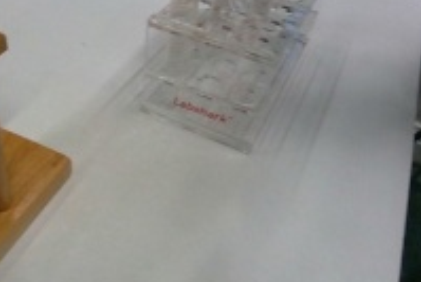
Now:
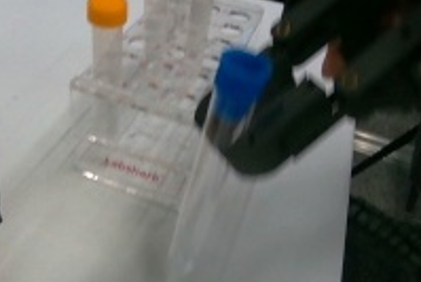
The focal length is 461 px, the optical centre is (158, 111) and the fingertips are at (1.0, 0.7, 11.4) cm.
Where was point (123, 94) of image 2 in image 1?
[199, 32]
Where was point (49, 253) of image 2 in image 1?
[117, 184]
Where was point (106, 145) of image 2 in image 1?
[176, 85]
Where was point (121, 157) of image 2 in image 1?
[190, 98]
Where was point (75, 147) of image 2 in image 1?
[145, 87]
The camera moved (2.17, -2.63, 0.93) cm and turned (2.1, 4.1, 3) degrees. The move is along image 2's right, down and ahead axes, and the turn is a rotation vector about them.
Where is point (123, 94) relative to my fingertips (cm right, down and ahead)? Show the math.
Same point in image 1: (199, 32)
Lens distortion: small
Corrected for the turn = (199, 32) rotated by (-2.1, -4.1, -3) degrees = (162, 48)
Shift in y = 48 − 94 = -46 px
Pixels from centre = 48 − 111 = -63 px
Depth = (focal length × move down − pixels from centre × move ahead) ÷ shift = (461 × (-2.63) − (-63) × 0.93) ÷ (-46) = (-1212.43 − (-58.59)) ÷ (-46) = -1153.84 ÷ (-46) = 25.1 cm
Right of the camera = (x − centre x) × depth ÷ focal length = (123 − 158) × 25.1 ÷ 461 = -1.9 cm
Down from the camera = (y − centre y) × depth ÷ focal length = (94 − 111) × 25.1 ÷ 461 = -0.9 cm
From the fingertips = (right, down, depth) − fingertips = (-1.9, -0.9, 25.1) − (1.0, 0.7, 11.4) = (-2.9, -1.6, 13.7) cm
Would closing now pinch that exact spot? no
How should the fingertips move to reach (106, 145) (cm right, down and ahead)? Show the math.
Same point in image 1: (176, 85)
Lens distortion: small
Corrected for the turn = (176, 85) rotated by (-2.1, -4.1, -3) degrees = (142, 102)
Shift in y = 102 − 145 = -43 px
Pixels from centre = 102 − 111 = -9 px
Depth = (focal length × move down − pixels from centre × move ahead) ÷ shift = (461 × (-2.63) − (-9) × 0.93) ÷ (-43) = (-1212.43 − (-8.37)) ÷ (-43) = -1204.06 ÷ (-43) = 28.0 cm
Right of the camera = (x − centre x) × depth ÷ focal length = (106 − 158) × 28.0 ÷ 461 = -3.2 cm
Down from the camera = (y − centre y) × depth ÷ focal length = (145 − 111) × 28.0 ÷ 461 = 2.1 cm
From the fingertips = (right, down, depth) − fingertips = (-3.2, 2.1, 28.0) − (1.0, 0.7, 11.4) = (-4.2, 1.4, 16.6) cm
Would closing now pinch that exact spot? no
